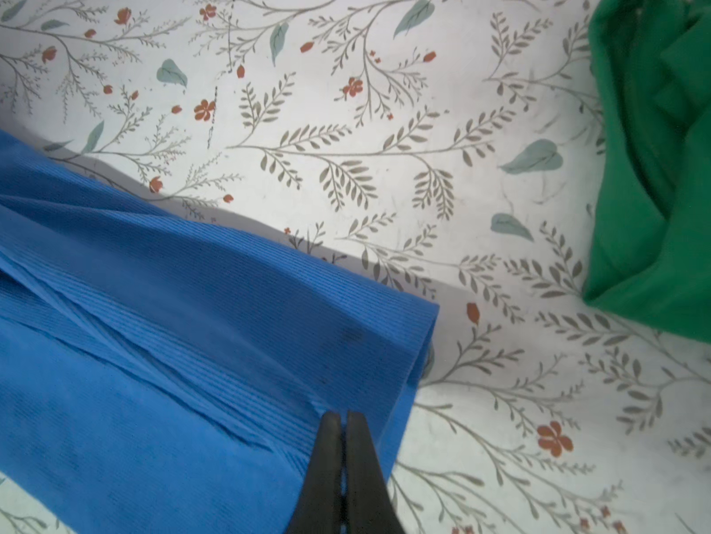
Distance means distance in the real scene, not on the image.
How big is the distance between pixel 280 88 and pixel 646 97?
0.21m

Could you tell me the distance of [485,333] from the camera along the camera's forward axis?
15.9cm

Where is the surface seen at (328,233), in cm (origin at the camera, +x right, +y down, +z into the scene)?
(-1.7, -1.9, 18.1)

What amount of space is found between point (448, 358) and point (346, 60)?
0.19m

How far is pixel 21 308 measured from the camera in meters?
0.17

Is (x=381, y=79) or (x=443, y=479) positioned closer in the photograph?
(x=443, y=479)

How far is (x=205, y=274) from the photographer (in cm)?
17.6

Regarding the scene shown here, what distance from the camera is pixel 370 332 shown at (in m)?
0.16

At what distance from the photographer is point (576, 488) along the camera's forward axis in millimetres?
143

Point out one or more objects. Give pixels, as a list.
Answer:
- blue cloth (105, 324)

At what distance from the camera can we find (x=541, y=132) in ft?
0.56

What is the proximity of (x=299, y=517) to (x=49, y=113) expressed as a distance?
34.0 centimetres

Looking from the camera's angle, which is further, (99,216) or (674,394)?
(99,216)

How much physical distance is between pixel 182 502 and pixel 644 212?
0.852ft

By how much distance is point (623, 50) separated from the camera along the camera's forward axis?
163 mm

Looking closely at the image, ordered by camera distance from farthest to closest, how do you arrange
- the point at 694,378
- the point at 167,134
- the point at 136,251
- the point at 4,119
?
the point at 4,119, the point at 167,134, the point at 136,251, the point at 694,378

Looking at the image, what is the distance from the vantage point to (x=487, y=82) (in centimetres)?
18.1

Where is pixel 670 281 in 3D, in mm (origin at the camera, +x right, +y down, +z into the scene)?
(131, 6, 128)
